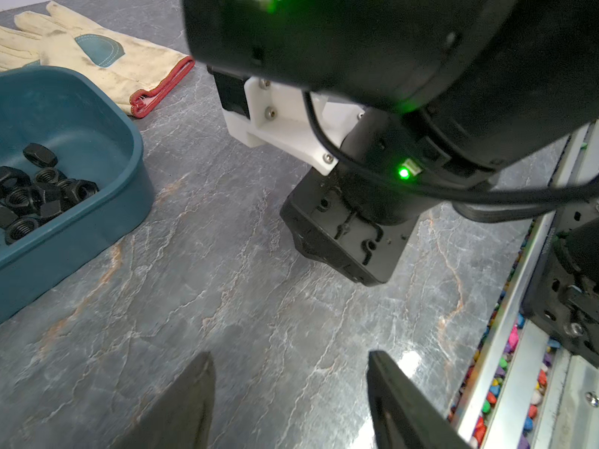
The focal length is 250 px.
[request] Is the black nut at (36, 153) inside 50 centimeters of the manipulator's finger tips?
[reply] Yes.
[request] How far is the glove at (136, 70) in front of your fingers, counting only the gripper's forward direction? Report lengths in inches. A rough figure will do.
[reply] It's 12 inches.
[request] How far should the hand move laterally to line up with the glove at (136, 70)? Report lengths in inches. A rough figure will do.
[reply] 8 inches left or so.
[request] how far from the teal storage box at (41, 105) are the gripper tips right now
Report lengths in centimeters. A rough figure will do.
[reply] About 30 centimeters straight-line.
